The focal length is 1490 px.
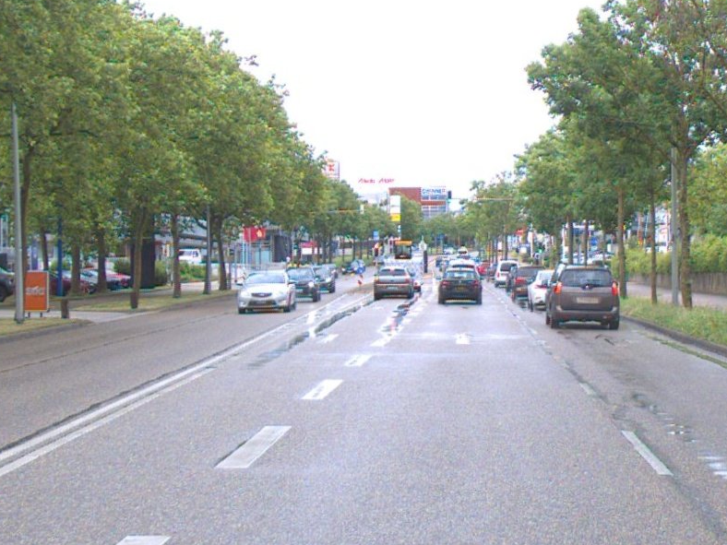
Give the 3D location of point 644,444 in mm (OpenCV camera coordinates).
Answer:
(2486, 1457, 13059)

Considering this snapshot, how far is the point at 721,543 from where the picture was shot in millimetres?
8336

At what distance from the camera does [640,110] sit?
39.9 metres

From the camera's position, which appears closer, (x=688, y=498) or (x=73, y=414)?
(x=688, y=498)

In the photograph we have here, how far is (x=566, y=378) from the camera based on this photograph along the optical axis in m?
20.4

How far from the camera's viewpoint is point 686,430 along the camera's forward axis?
14.4 m

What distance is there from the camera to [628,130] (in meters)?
39.7

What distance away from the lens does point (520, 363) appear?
2408cm

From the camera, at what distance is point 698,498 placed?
1009 cm

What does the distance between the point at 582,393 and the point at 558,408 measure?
1930 mm

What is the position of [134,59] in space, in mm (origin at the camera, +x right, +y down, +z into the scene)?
(-6659, -5932, 44381)

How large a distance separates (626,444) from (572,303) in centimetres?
2501

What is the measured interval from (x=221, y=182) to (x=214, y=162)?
2121mm

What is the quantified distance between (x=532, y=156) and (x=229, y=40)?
17489 mm

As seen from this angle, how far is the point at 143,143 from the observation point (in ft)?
158

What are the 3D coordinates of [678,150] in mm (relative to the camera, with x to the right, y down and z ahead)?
(9082, -3351, 42350)

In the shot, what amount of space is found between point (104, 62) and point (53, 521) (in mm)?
32743

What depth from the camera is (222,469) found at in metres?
11.6

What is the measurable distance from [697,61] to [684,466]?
20944mm
